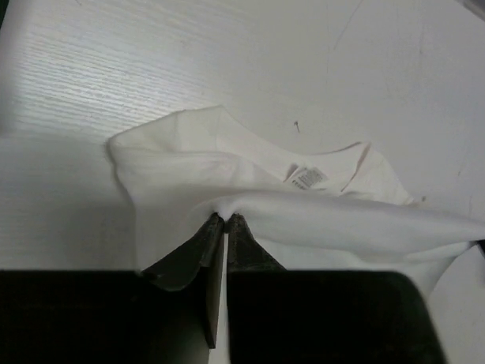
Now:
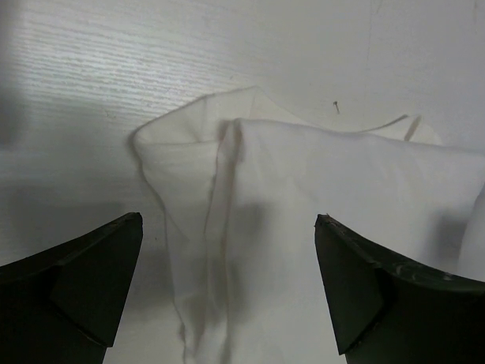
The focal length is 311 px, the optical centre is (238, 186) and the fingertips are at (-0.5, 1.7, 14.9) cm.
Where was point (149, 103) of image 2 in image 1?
[129, 109]
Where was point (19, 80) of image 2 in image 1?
[17, 80]
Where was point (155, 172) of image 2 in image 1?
[127, 172]
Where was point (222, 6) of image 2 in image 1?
[198, 34]
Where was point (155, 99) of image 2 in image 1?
[134, 106]
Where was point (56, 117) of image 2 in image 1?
[45, 113]
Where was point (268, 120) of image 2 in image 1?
[232, 136]
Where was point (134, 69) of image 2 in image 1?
[118, 79]
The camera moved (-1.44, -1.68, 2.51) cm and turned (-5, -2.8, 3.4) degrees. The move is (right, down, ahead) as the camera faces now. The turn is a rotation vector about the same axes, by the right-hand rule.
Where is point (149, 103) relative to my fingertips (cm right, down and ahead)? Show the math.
In image 1: (129, 109)
Lens distortion: small
Without the rotation = (129, 109) rotated by (5, 2.8, -3.4) degrees = (138, 87)
Disparity in y = 87 - 103 = -16 px
Pixels from centre = 87 - 186 = -99 px
Depth = (focal length * move down - pixels from centre * move ahead) / disparity = (311 * (-1.68) - (-99) * 2.51) / (-16) = (-522.48 - (-248.49)) / (-16) = -273.99 / (-16) = 17.1 cm
Right of the camera = (x - centre x) * depth / focal length = (149 - 238) * 17.1 / 311 = -4.9 cm
Down from the camera = (y - centre y) * depth / focal length = (103 - 186) * 17.1 / 311 = -4.6 cm
Offset = (right, down, depth) - fingertips = (-4.9, -4.6, 17.1) - (-0.5, 1.7, 14.9) = (-4.4, -6.3, 2.2) cm
Is that point where the fingertips would close? no
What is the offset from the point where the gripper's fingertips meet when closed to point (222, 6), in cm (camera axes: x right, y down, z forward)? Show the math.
In image 1: (198, 34)
Lens distortion: small
Without the rotation = (198, 34) rotated by (5, 2.8, -3.4) degrees = (202, 2)
Disparity in x = 202 - 222 = -20 px
Pixels from centre = 202 - 238 = -36 px
Depth = (focal length * move right - pixels from centre * move ahead) / disparity = (311 * (-1.44) - (-36) * 2.51) / (-20) = (-447.84 - (-90.36)) / (-20) = -357.48 / (-20) = 17.9 cm
Right of the camera = (x - centre x) * depth / focal length = (222 - 238) * 17.9 / 311 = -0.9 cm
Down from the camera = (y - centre y) * depth / focal length = (6 - 186) * 17.9 / 311 = -10.4 cm
Offset = (right, down, depth) - fingertips = (-0.9, -10.4, 17.9) - (-0.5, 1.7, 14.9) = (-0.4, -12.1, 3.0) cm
Is that point where the fingertips would close? no
